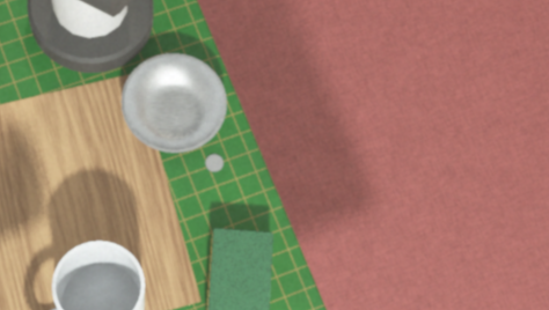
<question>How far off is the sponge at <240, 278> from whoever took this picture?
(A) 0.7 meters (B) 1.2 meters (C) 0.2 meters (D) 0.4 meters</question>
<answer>(B) 1.2 meters</answer>
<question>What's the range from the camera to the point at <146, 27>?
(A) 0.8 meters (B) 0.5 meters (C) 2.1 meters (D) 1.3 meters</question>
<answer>(D) 1.3 meters</answer>
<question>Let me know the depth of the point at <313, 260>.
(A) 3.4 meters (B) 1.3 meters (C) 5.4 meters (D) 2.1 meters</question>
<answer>(D) 2.1 meters</answer>
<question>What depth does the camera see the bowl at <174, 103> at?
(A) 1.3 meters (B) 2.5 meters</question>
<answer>(A) 1.3 meters</answer>
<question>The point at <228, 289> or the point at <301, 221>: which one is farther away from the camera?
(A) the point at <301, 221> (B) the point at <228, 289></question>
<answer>(A) the point at <301, 221></answer>
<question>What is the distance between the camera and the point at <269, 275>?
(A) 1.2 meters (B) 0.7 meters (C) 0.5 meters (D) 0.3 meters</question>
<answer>(A) 1.2 meters</answer>
